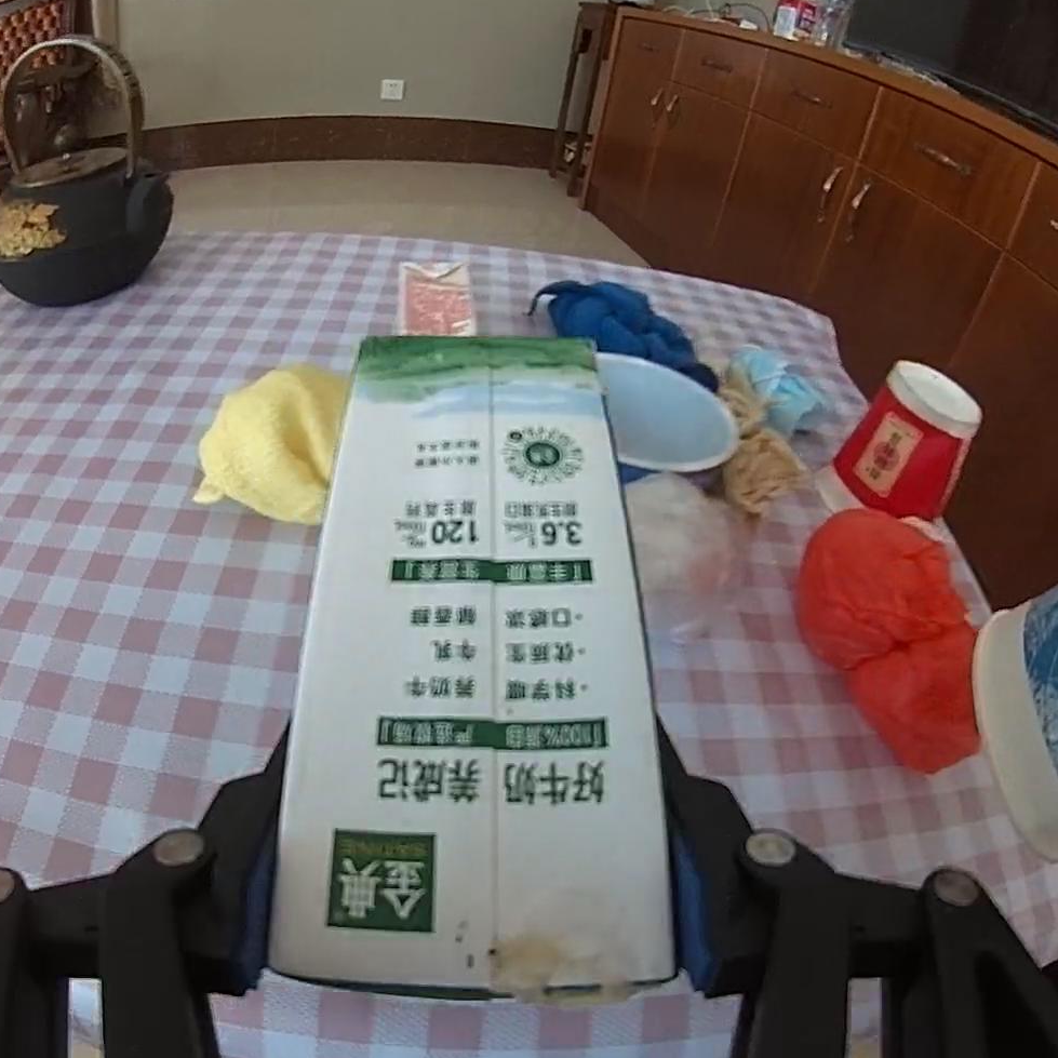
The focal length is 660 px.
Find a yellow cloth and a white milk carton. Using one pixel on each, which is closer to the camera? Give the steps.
Yellow cloth: at (269, 443), depth ≈ 22.6 cm
White milk carton: at (473, 838), depth ≈ 8.2 cm
Compare the depths: 8.2 < 22.6
Closer to the camera: white milk carton
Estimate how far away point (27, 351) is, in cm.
33.8
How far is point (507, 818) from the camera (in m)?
0.08
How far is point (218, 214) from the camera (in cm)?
173.0
